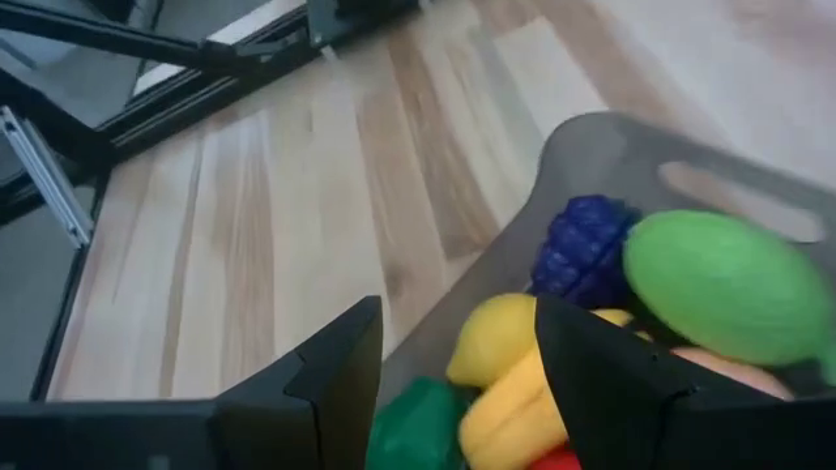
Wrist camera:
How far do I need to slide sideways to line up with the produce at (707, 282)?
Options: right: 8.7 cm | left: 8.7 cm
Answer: right: 8.7 cm
